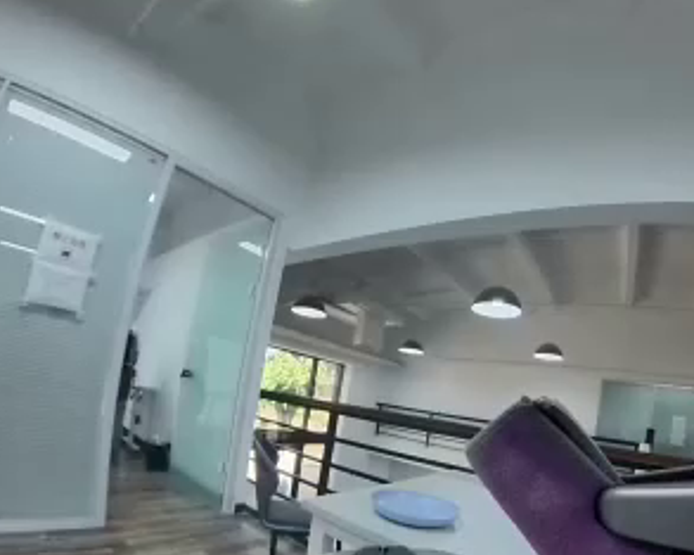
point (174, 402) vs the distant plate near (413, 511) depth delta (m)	2.35
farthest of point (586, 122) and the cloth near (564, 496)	point (586, 122)
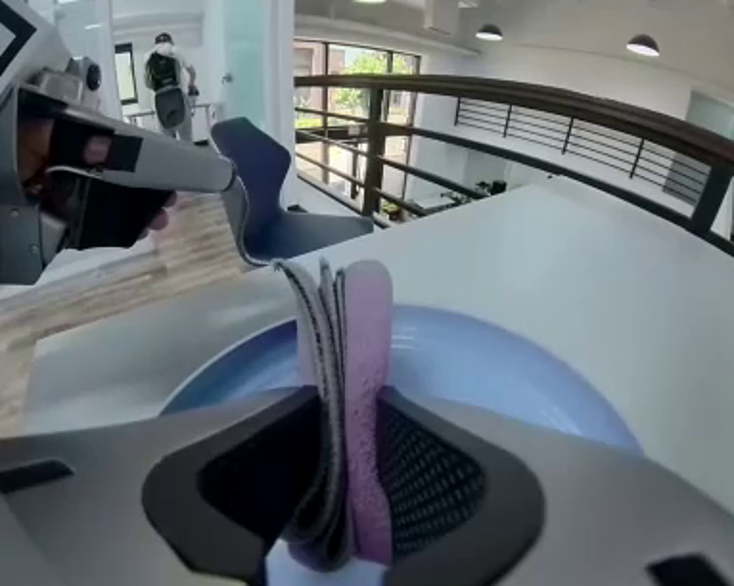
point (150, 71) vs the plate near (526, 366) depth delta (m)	1.73
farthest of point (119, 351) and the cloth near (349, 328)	point (119, 351)
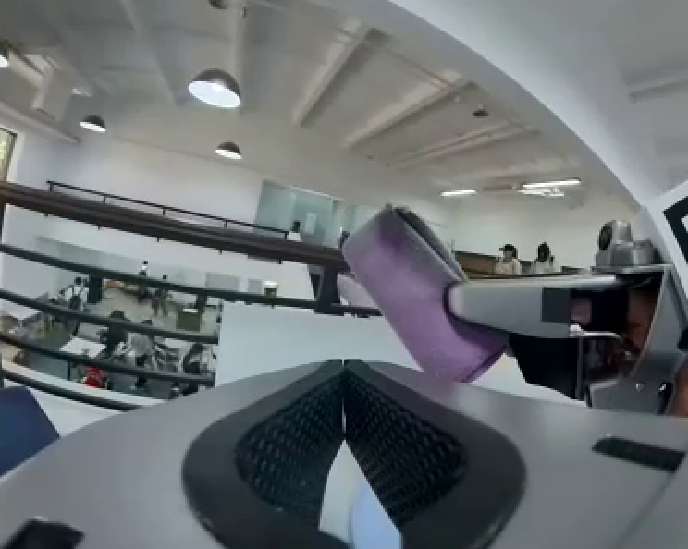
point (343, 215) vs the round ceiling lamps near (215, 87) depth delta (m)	5.00
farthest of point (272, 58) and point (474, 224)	point (474, 224)
